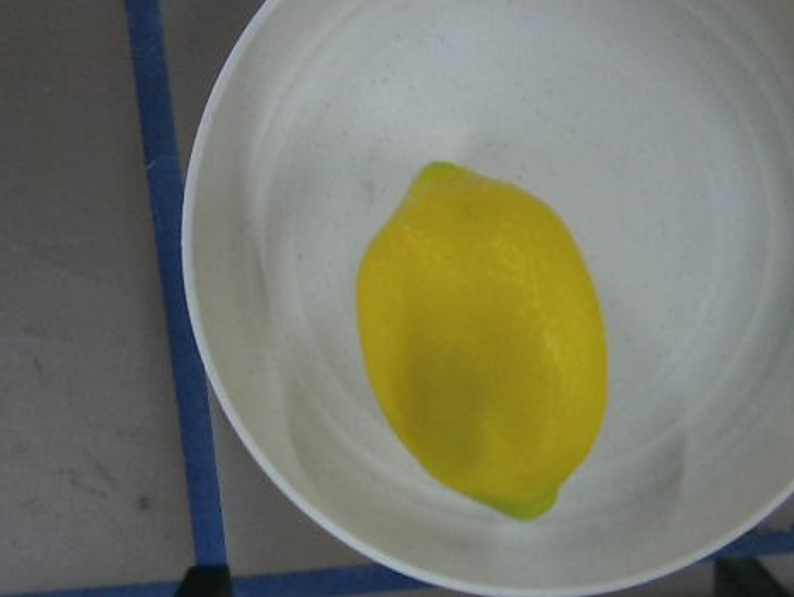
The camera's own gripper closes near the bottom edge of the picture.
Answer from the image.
In the gripper's own coordinates, how far up or down is the bowl at (612, 46) from its approach axis?
up: 12.1 cm

Up or down, going by the wrist camera, to point the end effector at the lemon at (479, 314)?
up

What lateral offset separates the bowl at (612, 46) from the gripper's fingertips?
right: 4.7 cm

What distance along the pointing axis separates the jaws from the bowl at (612, 46)?
8.5 cm

Tell me the distance from the viewpoint to the lemon at (479, 314).
18.3 cm

